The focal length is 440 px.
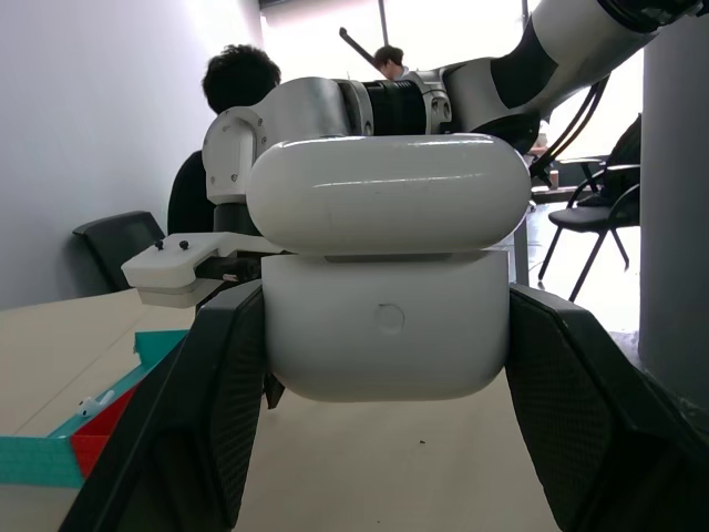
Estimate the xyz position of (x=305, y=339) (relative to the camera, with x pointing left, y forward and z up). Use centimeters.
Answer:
(0.9, 8.5, -1.4)

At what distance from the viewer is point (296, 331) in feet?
0.28

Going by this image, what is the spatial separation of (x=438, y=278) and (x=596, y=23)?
0.27m

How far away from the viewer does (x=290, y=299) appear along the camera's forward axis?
8.6cm

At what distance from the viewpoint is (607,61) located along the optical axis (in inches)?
11.01

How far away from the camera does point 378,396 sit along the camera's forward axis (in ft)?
0.29

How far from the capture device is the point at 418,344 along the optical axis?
8.3 cm

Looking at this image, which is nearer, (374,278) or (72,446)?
(374,278)

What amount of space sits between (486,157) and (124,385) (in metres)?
0.48

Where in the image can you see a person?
(240, 81)

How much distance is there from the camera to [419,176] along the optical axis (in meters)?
0.08

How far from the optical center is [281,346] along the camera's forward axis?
0.284 ft

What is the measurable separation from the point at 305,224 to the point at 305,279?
1.2cm

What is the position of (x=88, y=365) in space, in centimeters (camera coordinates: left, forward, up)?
(32.3, 52.8, -12.0)

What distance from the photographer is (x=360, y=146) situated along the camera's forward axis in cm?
8.1

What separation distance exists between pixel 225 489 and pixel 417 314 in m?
0.04

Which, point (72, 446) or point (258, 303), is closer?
point (258, 303)
